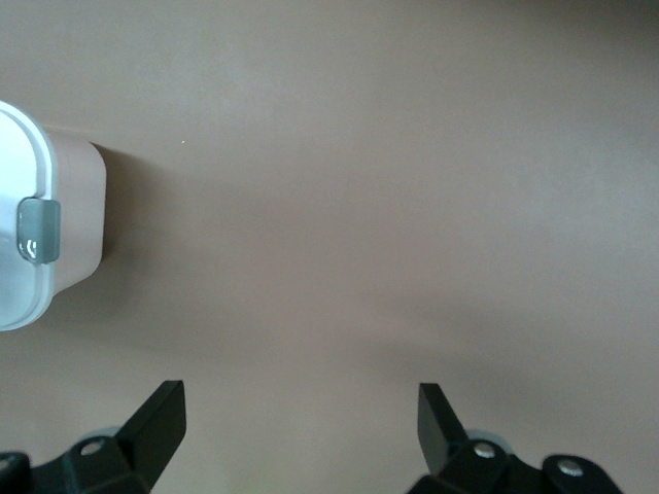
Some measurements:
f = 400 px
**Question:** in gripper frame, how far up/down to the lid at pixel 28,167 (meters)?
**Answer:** Up by 0.112 m.

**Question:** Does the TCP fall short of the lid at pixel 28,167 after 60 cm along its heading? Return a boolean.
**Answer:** False

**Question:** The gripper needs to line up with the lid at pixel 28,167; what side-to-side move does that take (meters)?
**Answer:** Left by 0.281 m.

